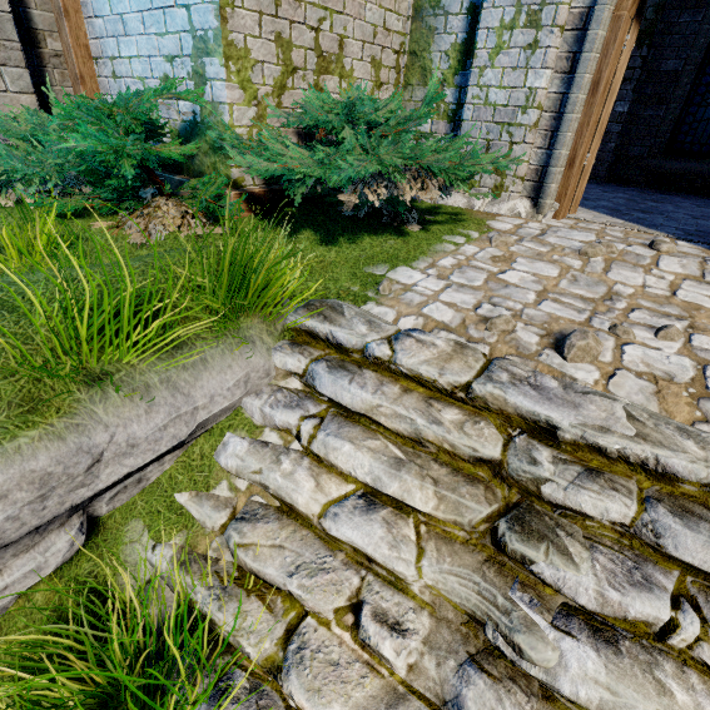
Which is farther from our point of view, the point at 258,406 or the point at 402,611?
the point at 258,406

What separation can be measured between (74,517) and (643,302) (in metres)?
4.38

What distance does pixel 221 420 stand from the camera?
2.84 metres

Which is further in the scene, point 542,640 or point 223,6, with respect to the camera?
point 223,6

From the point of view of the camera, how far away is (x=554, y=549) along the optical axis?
6.49 ft

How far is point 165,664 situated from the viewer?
2.12 meters

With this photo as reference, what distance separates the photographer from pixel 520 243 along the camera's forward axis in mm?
4323

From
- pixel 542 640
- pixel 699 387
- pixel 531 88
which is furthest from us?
pixel 531 88

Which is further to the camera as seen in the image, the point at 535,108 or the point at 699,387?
the point at 535,108

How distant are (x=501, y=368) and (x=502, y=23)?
14.5ft

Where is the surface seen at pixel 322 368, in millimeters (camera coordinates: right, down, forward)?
(-230, 100, 2836)

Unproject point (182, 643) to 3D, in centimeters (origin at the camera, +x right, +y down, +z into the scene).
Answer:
(-95, 159, 221)

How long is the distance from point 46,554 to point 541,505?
267 centimetres

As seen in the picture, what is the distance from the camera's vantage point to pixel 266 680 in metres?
2.08

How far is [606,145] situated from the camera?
8674 mm

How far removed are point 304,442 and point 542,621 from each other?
63.8 inches

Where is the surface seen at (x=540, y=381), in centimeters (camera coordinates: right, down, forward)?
(119, 17, 255)

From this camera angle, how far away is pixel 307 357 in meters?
2.95

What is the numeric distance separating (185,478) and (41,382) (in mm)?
1043

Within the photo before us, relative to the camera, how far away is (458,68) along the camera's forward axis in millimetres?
5256

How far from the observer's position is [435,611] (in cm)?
206

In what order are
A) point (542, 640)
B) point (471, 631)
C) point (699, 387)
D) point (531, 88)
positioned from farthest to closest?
point (531, 88), point (699, 387), point (471, 631), point (542, 640)

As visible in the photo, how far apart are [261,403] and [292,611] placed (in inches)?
50.1
